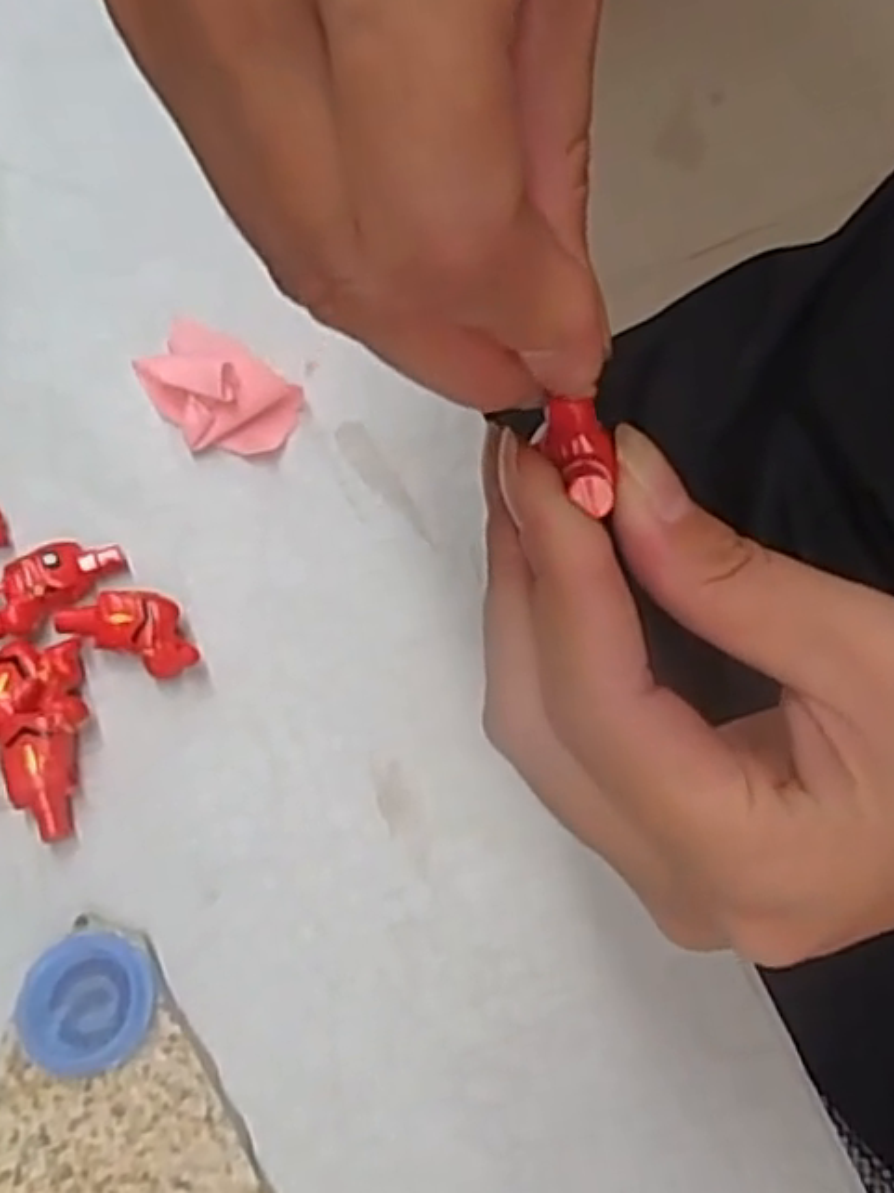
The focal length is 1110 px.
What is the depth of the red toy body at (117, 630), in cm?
28.5
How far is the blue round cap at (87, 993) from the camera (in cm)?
25.0
